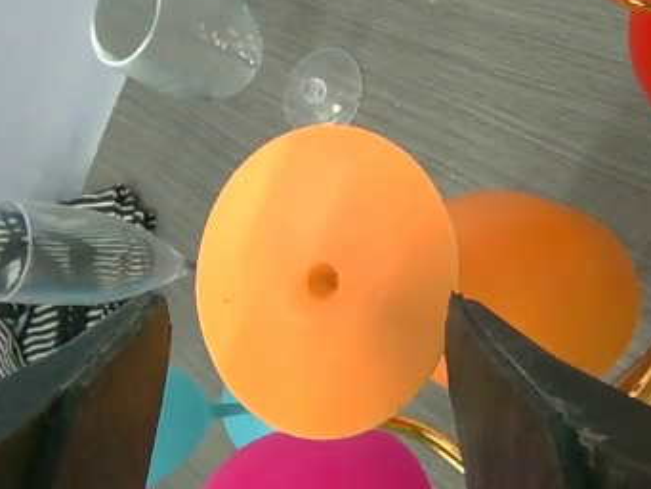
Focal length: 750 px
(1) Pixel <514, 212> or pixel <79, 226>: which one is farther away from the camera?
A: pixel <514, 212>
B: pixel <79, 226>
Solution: B
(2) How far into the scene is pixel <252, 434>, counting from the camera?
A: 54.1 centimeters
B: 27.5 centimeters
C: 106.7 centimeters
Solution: A
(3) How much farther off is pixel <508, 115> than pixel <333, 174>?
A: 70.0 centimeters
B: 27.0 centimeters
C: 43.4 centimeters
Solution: B
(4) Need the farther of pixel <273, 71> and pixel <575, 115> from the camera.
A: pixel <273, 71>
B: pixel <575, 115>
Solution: A
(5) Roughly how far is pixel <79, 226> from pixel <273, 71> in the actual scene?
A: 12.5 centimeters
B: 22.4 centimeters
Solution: B
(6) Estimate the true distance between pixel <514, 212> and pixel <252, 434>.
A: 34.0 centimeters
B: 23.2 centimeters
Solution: A
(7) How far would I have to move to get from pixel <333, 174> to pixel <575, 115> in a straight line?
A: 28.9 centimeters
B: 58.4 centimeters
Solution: A
